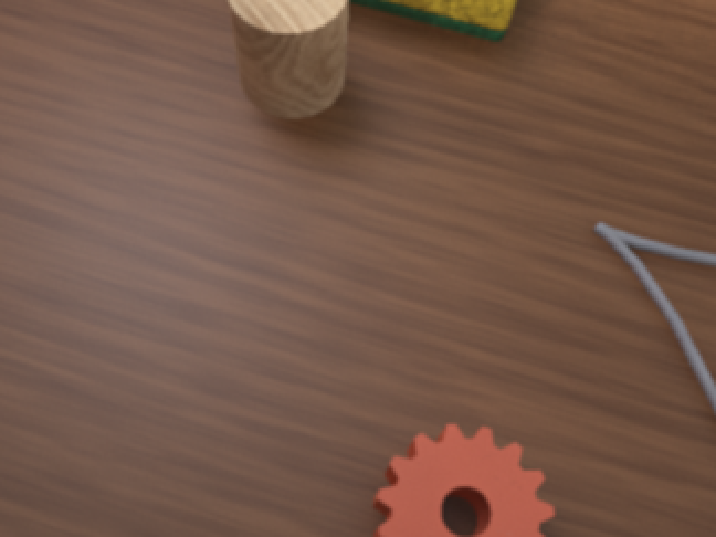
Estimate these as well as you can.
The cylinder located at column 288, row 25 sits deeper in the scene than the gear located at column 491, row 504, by 4 cm.
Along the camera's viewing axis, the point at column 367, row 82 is 31 cm out.
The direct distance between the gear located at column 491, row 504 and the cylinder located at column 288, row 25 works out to 17 cm.
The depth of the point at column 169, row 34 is 32 cm.
